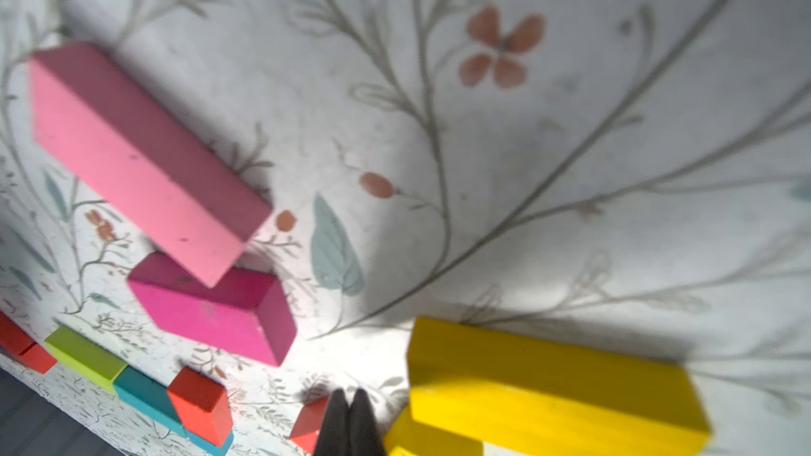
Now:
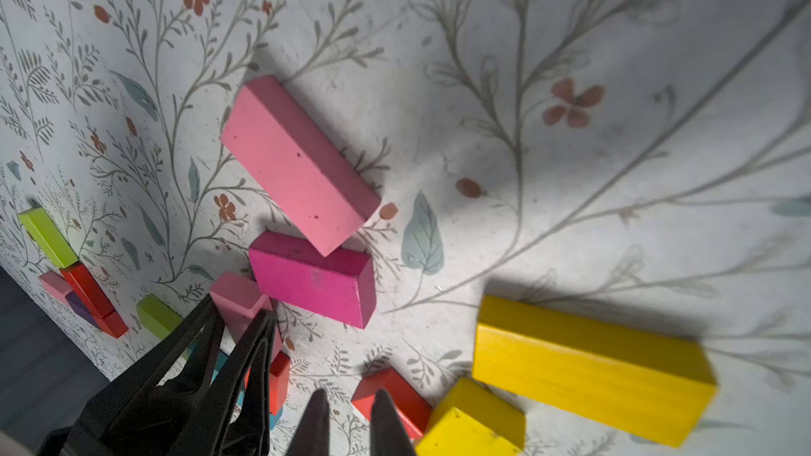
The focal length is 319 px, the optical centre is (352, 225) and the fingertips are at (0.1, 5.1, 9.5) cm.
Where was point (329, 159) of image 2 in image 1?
[188, 159]
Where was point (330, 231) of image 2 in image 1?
[206, 257]
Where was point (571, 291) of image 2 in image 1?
[521, 310]
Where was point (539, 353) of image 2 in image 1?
[485, 393]
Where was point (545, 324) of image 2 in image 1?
[491, 354]
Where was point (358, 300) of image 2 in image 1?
[264, 336]
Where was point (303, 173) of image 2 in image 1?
[149, 182]
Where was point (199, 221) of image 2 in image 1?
[80, 244]
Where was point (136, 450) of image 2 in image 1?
out of view
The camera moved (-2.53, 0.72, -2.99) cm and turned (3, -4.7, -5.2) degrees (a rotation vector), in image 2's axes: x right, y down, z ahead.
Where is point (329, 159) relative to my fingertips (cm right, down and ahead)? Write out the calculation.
Same point in image 1: (188, 159)
Lens distortion: small
With the camera's turn undone = (188, 159) rotated by (-3, 4.7, 5.2) degrees = (227, 166)
Parallax in x = 227 - 329 = -102 px
Pixels from centre = 227 - 352 = -125 px
Depth = (focal length · move right - pixels from centre · move ahead) / parallax = (319 · (-2.53) - (-125) · (-2.99)) / (-102) = (-807.07 - 373.75) / (-102) = -1180.82 / (-102) = 11.6 cm
Right of the camera ≈ -0.8 cm
Down from the camera ≈ -2.2 cm
From the fingertips = (right, down, depth) - fingertips = (-0.8, -2.2, 11.6) - (0.1, 5.1, 9.5) = (-0.9, -7.3, 2.1) cm
Between the fingers? no
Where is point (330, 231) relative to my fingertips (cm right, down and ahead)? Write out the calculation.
Same point in image 1: (206, 257)
Lens distortion: small
With the camera's turn undone = (206, 257) rotated by (-3, 4.7, 5.2) degrees = (233, 261)
Parallax in x = 233 - 330 = -97 px
Pixels from centre = 233 - 352 = -119 px
Depth = (focal length · move right - pixels from centre · move ahead) / parallax = (319 · (-2.53) - (-119) · (-2.99)) / (-97) = (-807.07 - 355.81) / (-97) = -1162.88 / (-97) = 12.0 cm
Right of the camera = (x - centre x) · depth / focal length = (330 - 352) · 12.0 / 319 = -0.8 cm
Down from the camera = (y - centre y) · depth / focal length = (231 - 225) · 12.0 / 319 = 0.2 cm
From the fingertips = (right, down, depth) - fingertips = (-0.8, 0.2, 12.0) - (0.1, 5.1, 9.5) = (-0.9, -4.9, 2.5) cm
Between the fingers? no
